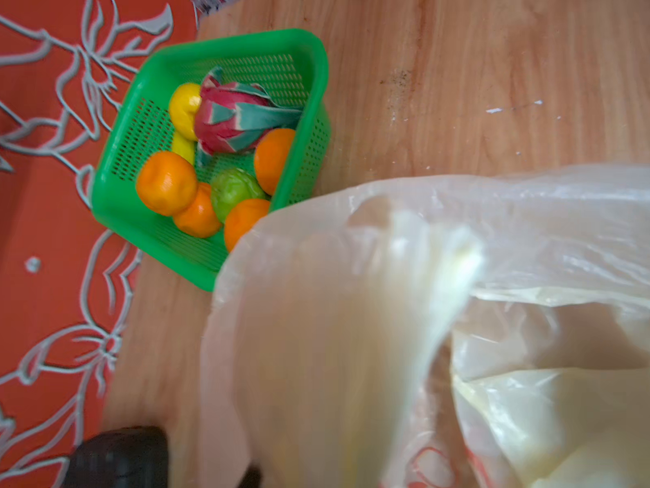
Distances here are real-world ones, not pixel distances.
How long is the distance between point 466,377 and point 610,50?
28.3 centimetres

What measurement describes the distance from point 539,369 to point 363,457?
0.19 meters

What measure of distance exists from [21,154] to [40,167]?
0.081 feet

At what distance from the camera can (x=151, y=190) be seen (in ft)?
1.05

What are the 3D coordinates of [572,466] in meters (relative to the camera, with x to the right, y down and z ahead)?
(0.143, 0.121, 0.175)

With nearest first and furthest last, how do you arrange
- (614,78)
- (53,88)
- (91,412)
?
(614,78), (53,88), (91,412)

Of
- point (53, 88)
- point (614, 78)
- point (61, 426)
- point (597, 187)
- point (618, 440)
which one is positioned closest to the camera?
point (597, 187)

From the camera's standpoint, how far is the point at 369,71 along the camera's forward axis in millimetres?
346

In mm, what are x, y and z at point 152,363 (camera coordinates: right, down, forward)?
(-268, 173, 413)

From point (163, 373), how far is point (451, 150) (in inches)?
18.47

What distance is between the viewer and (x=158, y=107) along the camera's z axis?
0.45m

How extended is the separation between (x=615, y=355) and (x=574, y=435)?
0.193 feet

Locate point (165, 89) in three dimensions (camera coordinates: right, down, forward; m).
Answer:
(-0.270, -0.244, 0.440)

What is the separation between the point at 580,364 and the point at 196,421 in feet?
1.33

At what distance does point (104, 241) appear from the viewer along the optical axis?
0.46 metres

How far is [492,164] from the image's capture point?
0.879 ft

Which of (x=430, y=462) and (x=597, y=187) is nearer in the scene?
(x=597, y=187)

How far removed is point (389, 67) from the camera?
33.5 centimetres

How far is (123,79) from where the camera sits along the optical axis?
0.46 m

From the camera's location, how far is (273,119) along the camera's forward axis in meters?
0.33

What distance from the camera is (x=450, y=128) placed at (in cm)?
29.0

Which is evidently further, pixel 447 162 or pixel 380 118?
pixel 380 118

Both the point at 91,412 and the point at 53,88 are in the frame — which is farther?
the point at 91,412
